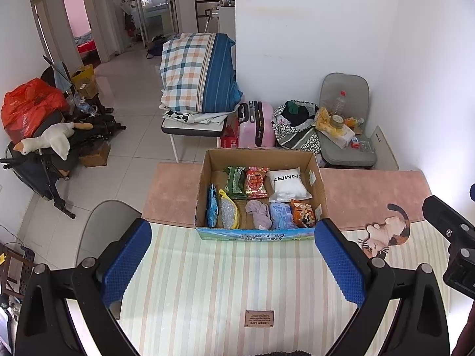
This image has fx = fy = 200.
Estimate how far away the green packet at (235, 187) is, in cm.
60.0
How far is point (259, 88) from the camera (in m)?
1.291
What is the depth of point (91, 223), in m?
0.431
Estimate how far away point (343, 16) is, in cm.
80.3
